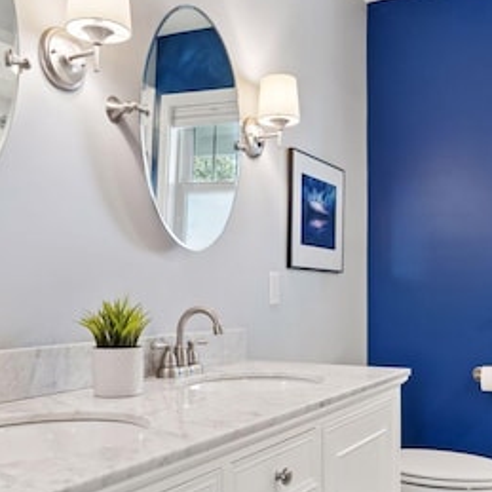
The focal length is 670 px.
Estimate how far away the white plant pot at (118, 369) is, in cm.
135.3
